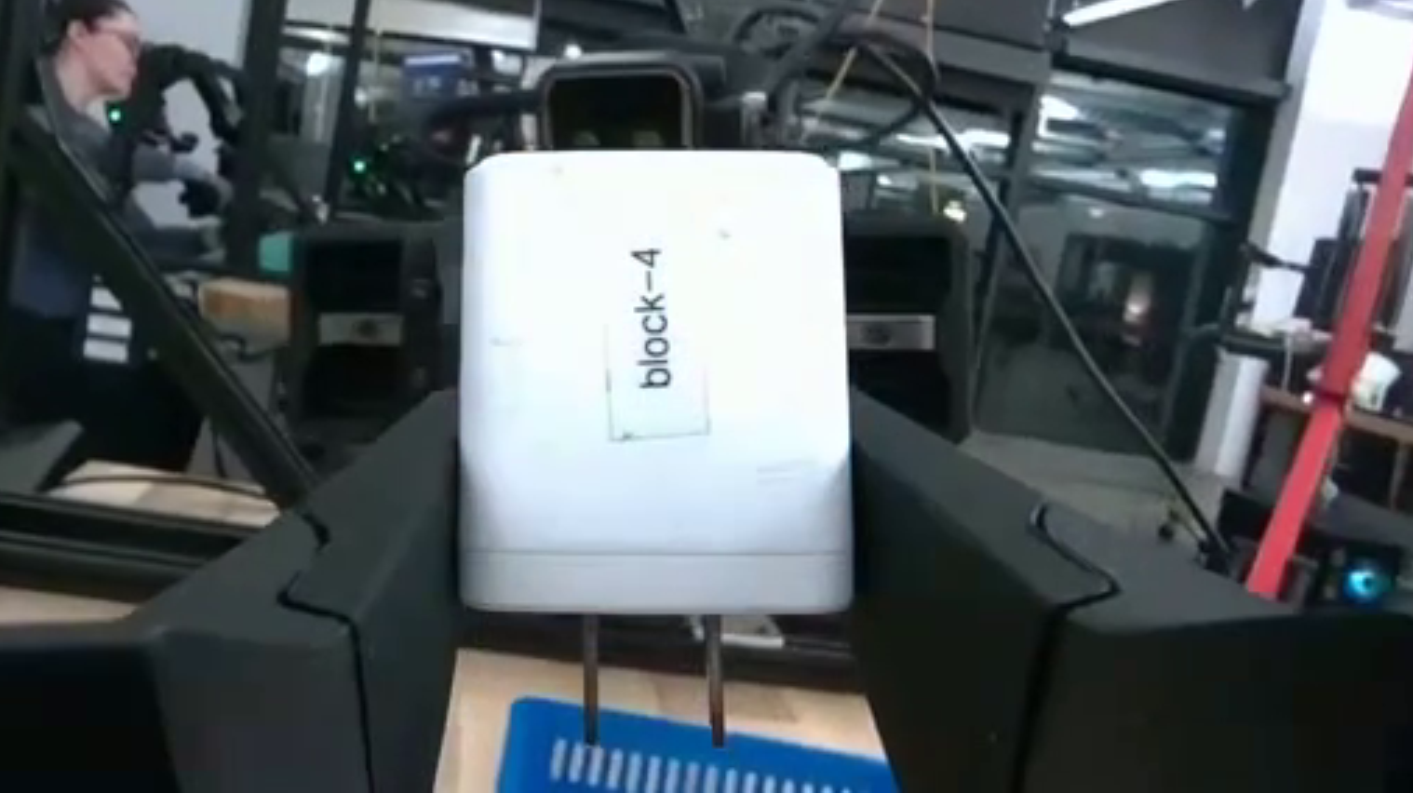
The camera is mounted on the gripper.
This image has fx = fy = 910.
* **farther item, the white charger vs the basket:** basket
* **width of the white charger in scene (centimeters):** 3.8
